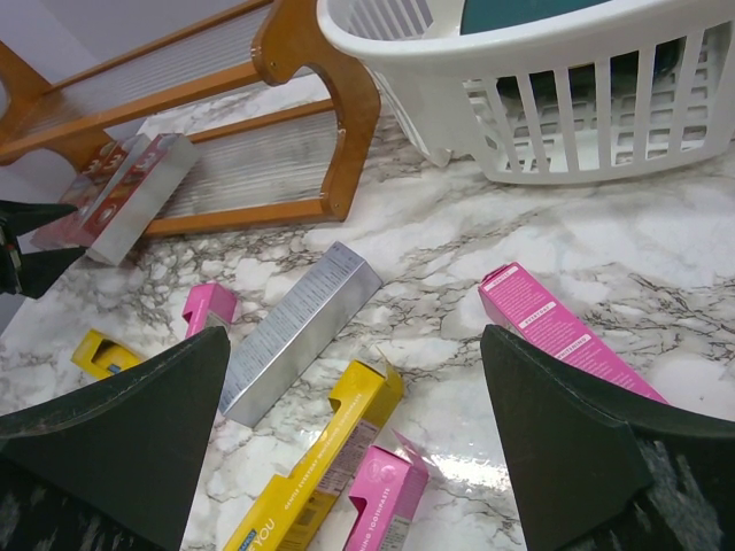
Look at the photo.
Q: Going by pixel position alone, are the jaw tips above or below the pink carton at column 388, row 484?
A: Above.
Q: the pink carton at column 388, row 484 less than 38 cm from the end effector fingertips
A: Yes.
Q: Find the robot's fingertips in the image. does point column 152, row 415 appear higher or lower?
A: Lower.
